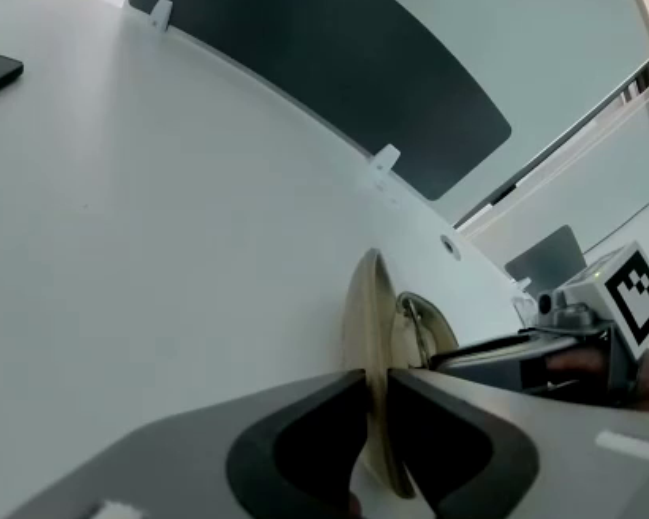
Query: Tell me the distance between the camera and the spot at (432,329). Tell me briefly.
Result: The spot at (432,329) sits about 20.4 cm away.
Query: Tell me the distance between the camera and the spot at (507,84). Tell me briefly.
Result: The spot at (507,84) sits about 40.7 cm away.
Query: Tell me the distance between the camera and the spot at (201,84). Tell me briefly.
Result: The spot at (201,84) sits about 29.0 cm away.
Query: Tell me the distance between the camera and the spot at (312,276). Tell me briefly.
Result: The spot at (312,276) sits about 21.5 cm away.
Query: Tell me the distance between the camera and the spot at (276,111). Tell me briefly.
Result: The spot at (276,111) sits about 36.2 cm away.
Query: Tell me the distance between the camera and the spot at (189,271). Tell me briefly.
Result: The spot at (189,271) sits about 15.8 cm away.
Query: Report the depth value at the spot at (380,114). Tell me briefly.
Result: Somewhere near 39.1 cm.
